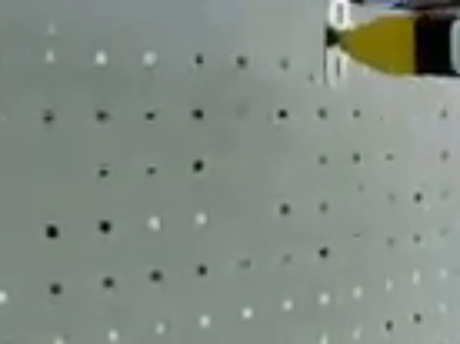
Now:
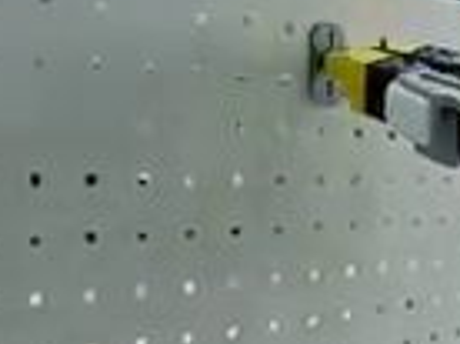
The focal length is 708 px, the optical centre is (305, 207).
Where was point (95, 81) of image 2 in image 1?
[49, 137]
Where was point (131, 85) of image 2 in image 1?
[85, 137]
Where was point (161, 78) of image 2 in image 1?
[115, 127]
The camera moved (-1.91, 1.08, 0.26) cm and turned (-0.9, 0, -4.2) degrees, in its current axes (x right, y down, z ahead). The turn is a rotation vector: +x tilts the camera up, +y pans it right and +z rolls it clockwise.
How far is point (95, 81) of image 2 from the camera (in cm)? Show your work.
Match in image 1: (49, 137)
Lens distortion: too large to triangulate
Depth ≈ 29.4 cm
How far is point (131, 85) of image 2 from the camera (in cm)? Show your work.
Match in image 1: (85, 137)
Lens distortion: too large to triangulate
Depth ≈ 30.5 cm
